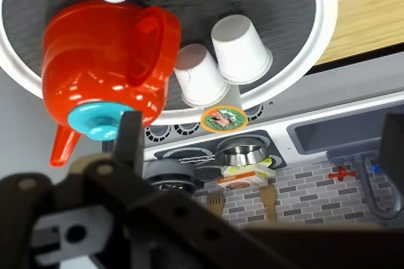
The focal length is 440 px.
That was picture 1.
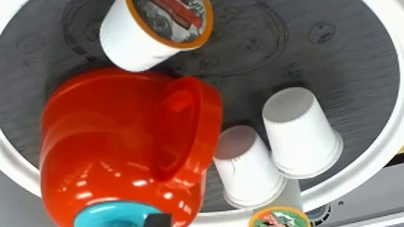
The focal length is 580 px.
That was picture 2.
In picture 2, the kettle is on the left.
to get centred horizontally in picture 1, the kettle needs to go right.
